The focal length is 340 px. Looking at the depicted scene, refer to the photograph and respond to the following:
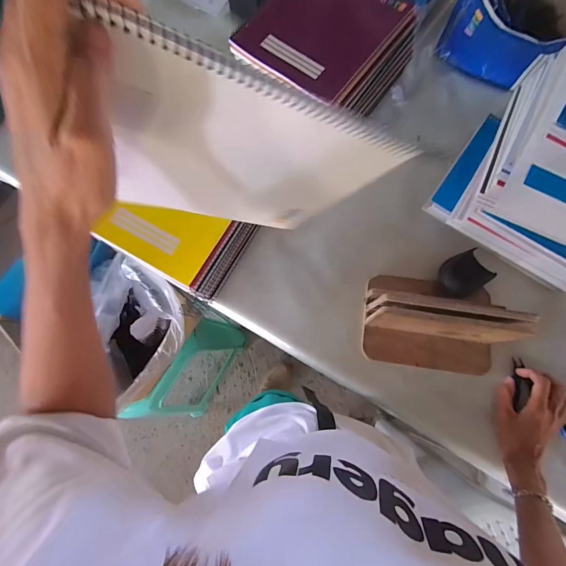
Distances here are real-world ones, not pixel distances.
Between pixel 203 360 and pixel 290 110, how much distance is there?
1180 mm

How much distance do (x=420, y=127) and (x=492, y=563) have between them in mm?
619

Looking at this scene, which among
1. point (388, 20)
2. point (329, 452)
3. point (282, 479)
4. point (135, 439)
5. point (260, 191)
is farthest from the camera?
point (135, 439)

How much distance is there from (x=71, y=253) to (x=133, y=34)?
0.415ft

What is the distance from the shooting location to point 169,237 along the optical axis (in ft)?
1.599

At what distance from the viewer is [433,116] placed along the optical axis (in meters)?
0.625

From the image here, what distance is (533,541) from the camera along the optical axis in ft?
1.320

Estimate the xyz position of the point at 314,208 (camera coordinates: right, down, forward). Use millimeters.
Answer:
(34, -84, 378)

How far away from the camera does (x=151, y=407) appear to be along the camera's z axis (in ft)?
2.574

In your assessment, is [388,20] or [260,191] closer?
[260,191]

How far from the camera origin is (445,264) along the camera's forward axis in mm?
541

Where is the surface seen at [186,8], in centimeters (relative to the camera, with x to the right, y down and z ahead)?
(-19.2, -54.5, 66.5)

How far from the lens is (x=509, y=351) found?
0.534m

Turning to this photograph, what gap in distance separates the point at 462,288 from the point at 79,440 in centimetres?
52.1

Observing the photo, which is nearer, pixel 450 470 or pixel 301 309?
pixel 301 309

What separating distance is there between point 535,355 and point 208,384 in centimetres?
102.7

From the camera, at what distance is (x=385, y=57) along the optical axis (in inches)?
20.91

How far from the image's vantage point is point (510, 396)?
500 millimetres

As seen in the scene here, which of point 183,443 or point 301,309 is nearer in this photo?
point 301,309

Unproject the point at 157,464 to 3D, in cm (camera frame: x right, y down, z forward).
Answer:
(-42.6, 61.6, 117.6)

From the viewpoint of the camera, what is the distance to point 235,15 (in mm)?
652

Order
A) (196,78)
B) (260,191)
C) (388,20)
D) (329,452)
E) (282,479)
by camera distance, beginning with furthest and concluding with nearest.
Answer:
(388,20)
(260,191)
(329,452)
(282,479)
(196,78)

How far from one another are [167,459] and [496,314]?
1158mm
